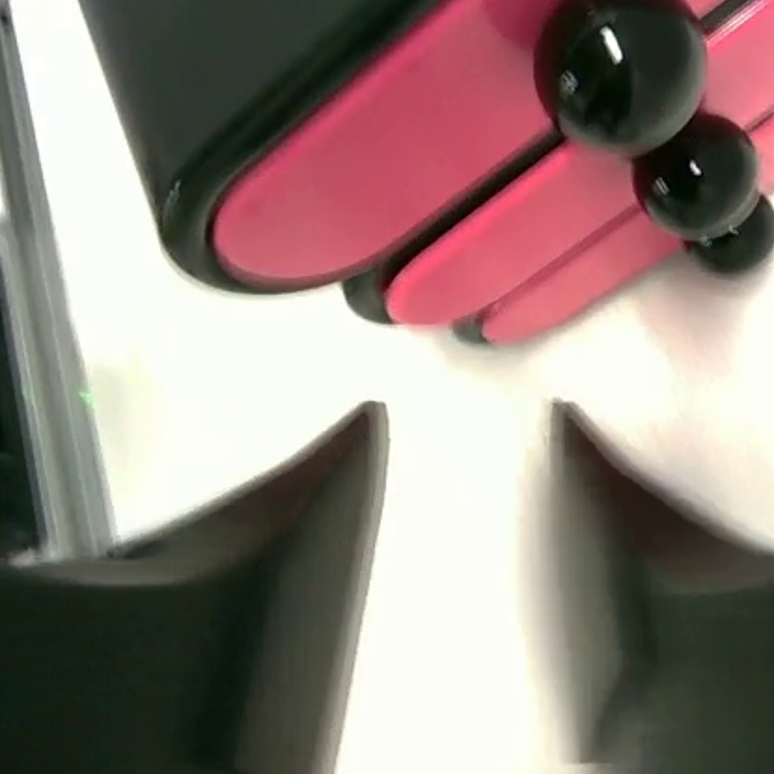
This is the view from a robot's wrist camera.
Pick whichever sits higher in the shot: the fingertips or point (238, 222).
Point (238, 222).
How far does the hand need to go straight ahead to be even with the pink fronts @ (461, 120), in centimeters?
4.2 cm.
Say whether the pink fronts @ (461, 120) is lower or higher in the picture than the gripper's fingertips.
Higher.
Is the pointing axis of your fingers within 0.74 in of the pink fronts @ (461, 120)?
No.
